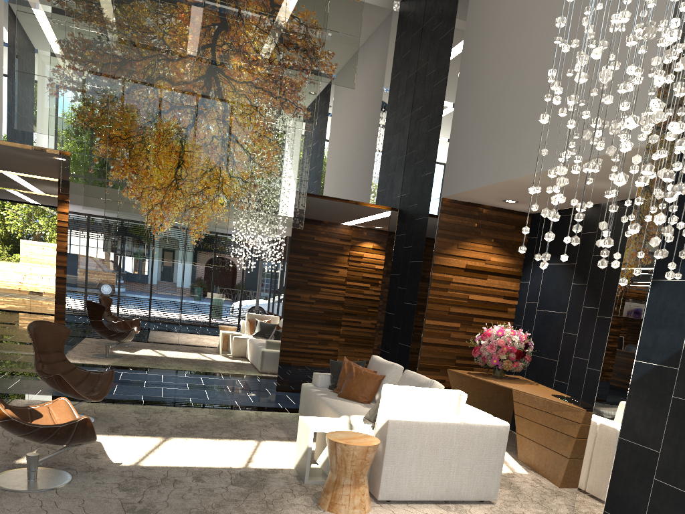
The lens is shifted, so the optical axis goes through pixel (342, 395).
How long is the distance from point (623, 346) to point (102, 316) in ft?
20.2

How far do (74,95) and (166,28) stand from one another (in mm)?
1232

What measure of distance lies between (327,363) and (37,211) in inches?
366

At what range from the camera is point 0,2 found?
6.51 meters

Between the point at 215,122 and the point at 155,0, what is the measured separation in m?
1.30

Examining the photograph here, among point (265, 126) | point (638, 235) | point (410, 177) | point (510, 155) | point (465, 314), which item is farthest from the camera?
point (410, 177)

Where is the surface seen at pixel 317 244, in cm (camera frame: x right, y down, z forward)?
(-48, -288, 1102)

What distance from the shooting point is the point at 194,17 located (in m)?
6.29

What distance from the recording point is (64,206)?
967 cm

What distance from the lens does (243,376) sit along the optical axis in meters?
8.17

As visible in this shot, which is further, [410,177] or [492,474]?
[410,177]

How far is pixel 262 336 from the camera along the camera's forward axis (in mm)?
8139

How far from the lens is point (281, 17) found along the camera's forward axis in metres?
6.54

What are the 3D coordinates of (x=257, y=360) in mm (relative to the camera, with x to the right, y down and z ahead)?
(-1201, -500, 8186)

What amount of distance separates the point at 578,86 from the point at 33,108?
591 cm

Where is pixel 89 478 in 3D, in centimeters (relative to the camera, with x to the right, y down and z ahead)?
(-181, 60, 414)

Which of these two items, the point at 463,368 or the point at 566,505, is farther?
the point at 463,368

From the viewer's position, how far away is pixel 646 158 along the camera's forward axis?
4049 mm

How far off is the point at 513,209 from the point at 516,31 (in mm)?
2087

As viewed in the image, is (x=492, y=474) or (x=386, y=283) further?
(x=386, y=283)

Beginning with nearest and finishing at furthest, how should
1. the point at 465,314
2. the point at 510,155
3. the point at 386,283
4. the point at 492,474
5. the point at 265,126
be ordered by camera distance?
1. the point at 492,474
2. the point at 510,155
3. the point at 265,126
4. the point at 465,314
5. the point at 386,283

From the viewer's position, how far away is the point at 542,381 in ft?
23.1

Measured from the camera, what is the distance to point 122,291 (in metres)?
7.49
